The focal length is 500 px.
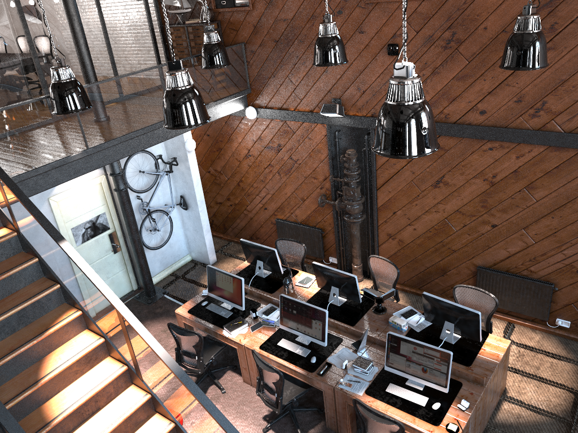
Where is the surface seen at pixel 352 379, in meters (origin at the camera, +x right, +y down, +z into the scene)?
(0.72, 1.84, 5.65)

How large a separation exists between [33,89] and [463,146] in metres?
6.22

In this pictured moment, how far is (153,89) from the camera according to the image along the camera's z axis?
270 inches

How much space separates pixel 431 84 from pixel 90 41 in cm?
534

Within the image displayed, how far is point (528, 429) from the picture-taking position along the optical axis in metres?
5.69

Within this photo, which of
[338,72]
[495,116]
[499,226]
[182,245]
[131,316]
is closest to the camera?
[131,316]

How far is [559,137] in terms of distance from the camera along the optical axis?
5882 millimetres

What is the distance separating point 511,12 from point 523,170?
1.91 m

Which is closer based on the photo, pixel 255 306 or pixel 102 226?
pixel 255 306

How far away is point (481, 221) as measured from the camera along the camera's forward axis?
6.97m

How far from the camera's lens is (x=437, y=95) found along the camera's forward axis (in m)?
6.58

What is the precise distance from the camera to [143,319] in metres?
8.31

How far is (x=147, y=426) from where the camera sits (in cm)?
459

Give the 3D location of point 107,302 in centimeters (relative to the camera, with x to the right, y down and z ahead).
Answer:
(-159, 75, 438)

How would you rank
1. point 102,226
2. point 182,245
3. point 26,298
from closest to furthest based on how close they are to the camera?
point 26,298 < point 102,226 < point 182,245

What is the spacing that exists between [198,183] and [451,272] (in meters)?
4.56

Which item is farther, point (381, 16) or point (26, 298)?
point (381, 16)

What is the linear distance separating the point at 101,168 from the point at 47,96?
2.57 metres

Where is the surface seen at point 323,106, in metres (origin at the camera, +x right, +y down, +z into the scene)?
(0.51, -1.65, 7.47)

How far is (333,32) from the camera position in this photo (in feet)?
19.6

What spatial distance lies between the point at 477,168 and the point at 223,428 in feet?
15.3

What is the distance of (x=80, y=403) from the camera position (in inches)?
171

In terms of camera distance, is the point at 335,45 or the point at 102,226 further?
the point at 102,226
